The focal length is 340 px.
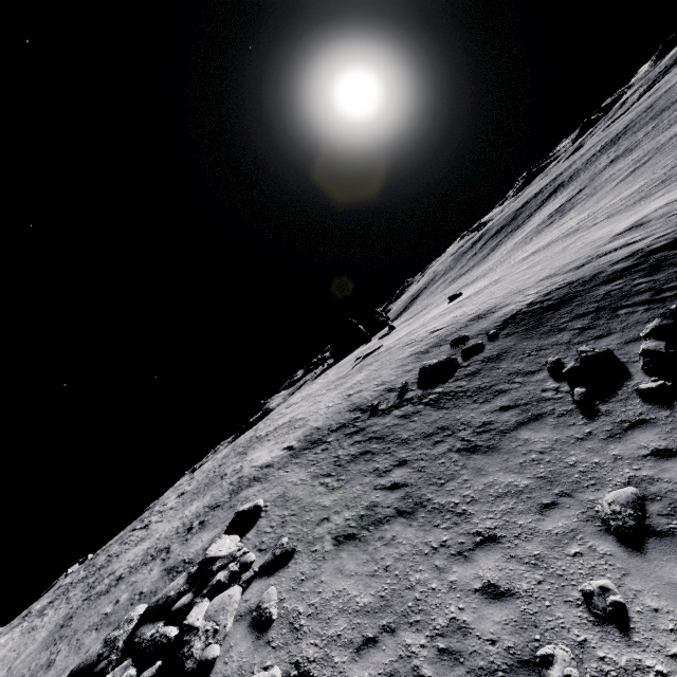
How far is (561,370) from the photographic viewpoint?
35.0 ft

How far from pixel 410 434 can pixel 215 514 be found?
9739 mm

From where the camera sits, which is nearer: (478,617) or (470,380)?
(478,617)

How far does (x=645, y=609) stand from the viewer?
450cm

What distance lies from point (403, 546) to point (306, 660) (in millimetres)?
2783

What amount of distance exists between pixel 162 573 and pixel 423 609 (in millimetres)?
10631

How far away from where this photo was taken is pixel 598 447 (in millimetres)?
7316

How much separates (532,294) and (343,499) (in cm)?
1479

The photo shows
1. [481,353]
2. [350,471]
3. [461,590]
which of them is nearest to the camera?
[461,590]

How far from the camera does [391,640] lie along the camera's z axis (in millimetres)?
5828

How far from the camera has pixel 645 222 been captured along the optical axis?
18.3m

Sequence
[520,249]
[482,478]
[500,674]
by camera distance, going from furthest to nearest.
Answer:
[520,249] → [482,478] → [500,674]

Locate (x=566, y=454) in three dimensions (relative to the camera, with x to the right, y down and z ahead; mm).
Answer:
(5127, 2605, 7613)

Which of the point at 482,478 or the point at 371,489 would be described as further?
the point at 371,489

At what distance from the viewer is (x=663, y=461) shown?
20.6 ft

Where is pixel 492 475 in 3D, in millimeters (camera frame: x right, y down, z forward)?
(3730, 3320, 8203)

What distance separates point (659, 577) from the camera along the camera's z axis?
475 centimetres

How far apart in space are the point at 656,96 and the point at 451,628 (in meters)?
107

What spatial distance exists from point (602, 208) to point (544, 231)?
1601 cm

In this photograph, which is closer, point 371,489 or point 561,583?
point 561,583

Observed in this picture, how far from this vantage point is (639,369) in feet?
28.8

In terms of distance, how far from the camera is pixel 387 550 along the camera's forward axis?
7.75m

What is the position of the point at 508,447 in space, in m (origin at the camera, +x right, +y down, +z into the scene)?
(4.41, 2.85, 8.80)
